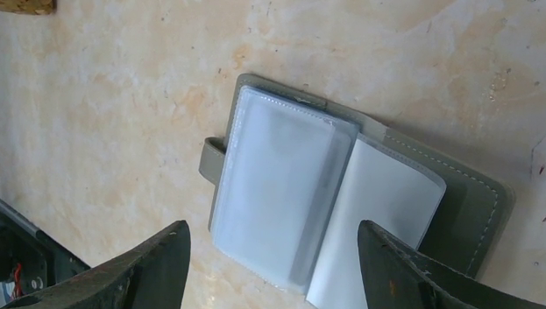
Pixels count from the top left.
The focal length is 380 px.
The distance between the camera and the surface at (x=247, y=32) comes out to 21.8 cm.
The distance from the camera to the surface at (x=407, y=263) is 9.7 cm.
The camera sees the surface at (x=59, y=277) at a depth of 40.4 cm.
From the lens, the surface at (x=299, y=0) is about 19.5 cm away.
